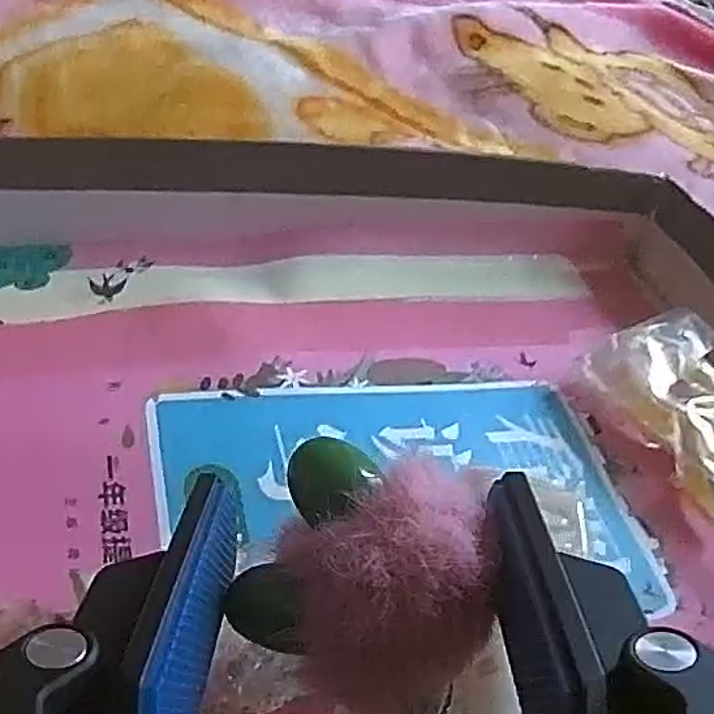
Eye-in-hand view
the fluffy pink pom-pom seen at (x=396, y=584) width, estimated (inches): 1.0
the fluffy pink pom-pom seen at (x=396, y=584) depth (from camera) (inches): 3.7
